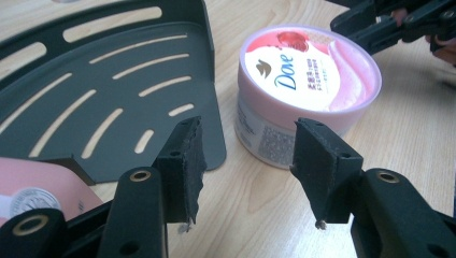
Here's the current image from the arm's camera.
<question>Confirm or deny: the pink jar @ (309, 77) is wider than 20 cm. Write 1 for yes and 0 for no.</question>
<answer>0</answer>
